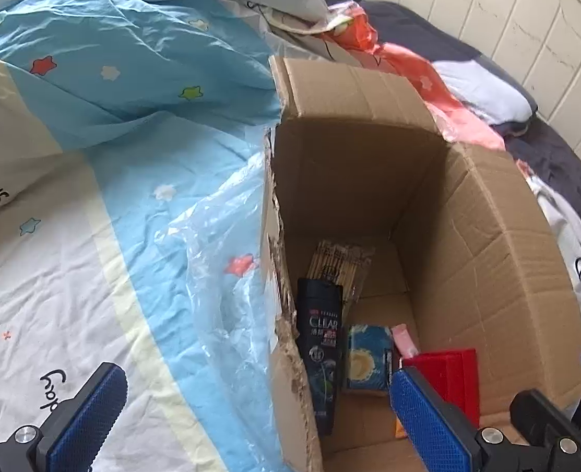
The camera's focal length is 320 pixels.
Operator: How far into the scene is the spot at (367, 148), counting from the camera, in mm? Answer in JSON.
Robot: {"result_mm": 266}
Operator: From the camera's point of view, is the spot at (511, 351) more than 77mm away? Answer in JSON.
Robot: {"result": true}
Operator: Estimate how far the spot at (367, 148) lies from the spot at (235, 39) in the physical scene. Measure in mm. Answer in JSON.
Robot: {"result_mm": 341}
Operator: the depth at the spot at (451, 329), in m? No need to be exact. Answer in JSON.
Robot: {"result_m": 0.26}
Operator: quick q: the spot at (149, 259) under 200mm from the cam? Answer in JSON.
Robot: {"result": false}
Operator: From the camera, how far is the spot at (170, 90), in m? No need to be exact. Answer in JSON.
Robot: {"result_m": 0.41}
